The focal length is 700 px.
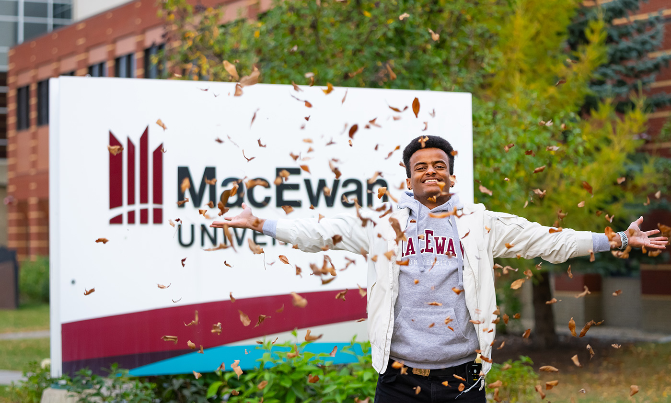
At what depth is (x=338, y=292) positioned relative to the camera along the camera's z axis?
5973 mm

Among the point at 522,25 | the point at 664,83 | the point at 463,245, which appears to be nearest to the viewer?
the point at 463,245

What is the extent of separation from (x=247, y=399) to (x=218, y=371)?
1.45 ft

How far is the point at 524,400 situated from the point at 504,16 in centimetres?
579

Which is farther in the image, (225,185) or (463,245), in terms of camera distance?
(225,185)

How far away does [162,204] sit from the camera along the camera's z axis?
18.7ft

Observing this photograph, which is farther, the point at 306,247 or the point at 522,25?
the point at 522,25

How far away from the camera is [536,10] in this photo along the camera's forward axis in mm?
10023

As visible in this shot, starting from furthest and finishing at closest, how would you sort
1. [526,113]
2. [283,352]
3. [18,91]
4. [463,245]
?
[18,91]
[526,113]
[283,352]
[463,245]

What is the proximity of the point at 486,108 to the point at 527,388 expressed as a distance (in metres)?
3.04

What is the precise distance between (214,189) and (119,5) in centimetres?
1954

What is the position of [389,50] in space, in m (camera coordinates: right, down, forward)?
(0.62, -1.72, 7.98)

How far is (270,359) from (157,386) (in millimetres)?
1279

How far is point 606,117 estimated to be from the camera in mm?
10906

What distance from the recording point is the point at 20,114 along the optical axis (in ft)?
93.0

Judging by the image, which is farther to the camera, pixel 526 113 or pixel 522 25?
pixel 522 25

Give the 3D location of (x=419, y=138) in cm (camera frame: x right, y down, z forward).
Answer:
(40, -31, 339)

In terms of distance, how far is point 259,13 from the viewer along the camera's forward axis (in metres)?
9.75

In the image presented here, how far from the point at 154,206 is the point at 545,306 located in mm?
8926

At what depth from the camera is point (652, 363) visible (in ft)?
36.2

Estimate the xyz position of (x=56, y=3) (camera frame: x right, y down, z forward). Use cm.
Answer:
(-1293, -918, 3241)

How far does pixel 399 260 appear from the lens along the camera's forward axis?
320 cm

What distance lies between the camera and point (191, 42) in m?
9.76
